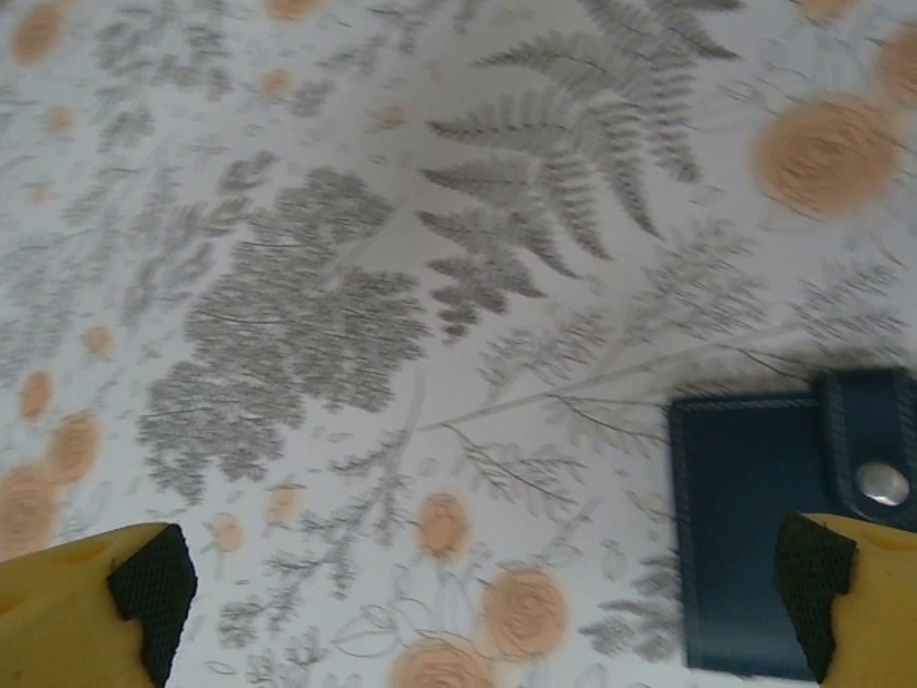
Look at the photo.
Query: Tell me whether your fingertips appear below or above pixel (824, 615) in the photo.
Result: In the photo, the fingertips are above pixel (824, 615).
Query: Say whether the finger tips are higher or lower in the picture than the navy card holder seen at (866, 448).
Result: The finger tips are lower in the picture.
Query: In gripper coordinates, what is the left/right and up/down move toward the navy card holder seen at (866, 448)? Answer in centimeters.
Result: Go 10.3 cm to the right and 2.7 cm down.
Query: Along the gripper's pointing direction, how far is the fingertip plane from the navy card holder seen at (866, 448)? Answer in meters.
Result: 0.059 m ahead.
